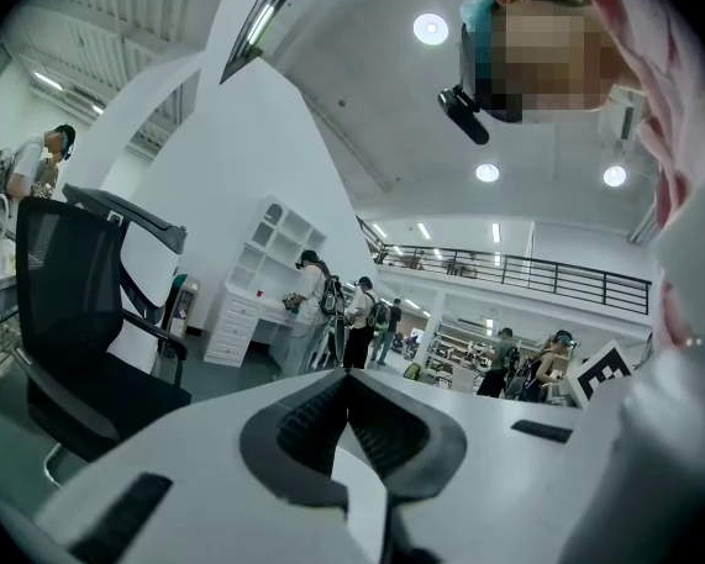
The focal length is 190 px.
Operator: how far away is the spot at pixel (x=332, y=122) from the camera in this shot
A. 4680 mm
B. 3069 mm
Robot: A.
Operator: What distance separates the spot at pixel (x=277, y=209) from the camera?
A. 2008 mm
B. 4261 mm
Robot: A.
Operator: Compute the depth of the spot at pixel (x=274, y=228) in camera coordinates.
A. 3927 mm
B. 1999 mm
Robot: B.
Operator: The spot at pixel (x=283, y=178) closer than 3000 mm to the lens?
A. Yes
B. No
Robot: A.
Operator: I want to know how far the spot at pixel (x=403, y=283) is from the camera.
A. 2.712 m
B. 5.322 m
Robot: B.
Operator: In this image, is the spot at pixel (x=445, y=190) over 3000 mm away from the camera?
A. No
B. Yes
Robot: B.
